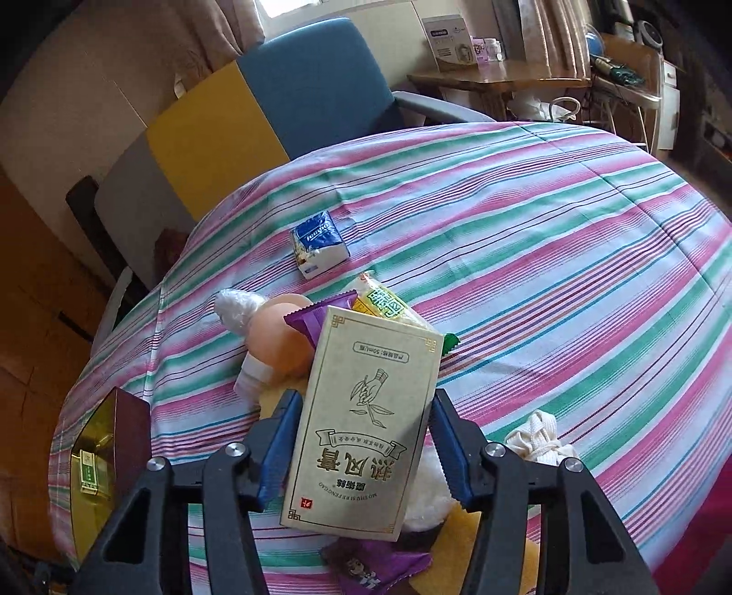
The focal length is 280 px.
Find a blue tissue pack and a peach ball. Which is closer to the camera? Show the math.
Blue tissue pack: pixel (318, 243), depth ≈ 27.6 cm
Peach ball: pixel (279, 339), depth ≈ 20.2 cm
Comparison: 20.2 < 27.6
Answer: peach ball
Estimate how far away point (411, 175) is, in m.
0.34
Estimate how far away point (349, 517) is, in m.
0.09
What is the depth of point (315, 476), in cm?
9.7
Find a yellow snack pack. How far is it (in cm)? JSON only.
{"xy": [384, 307], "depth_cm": 21.0}
